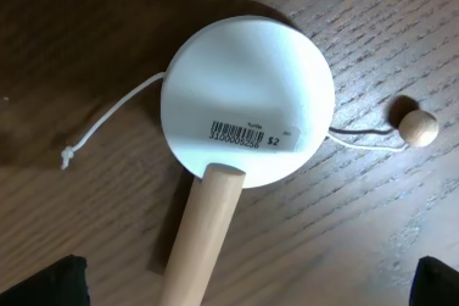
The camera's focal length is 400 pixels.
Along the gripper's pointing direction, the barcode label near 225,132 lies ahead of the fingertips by 0.03 metres.
